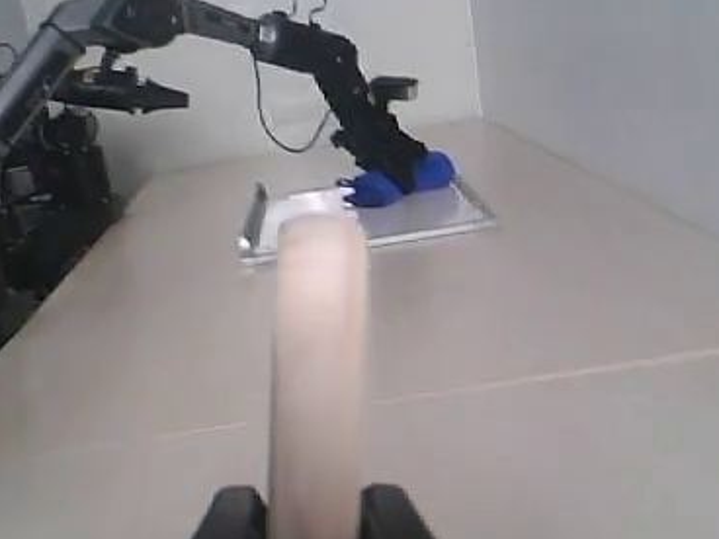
Operator: If you measured from the camera, how much farther would the point at [206, 262] be than the point at [618, 303], in metres?
Robot: 0.351m
Operator: What's the camera's distance to the point at [557, 510], in metres?
Robot: 0.517m
Operator: How far back from the lens is the point at [524, 186], in metres?
Robot: 1.311m
Operator: Compute the depth of the point at [393, 215] in camera coordinates. (in metres)
Robot: 1.249m
Operator: Report the depth value at the point at [135, 469]. (in metres)
Robot: 0.632m
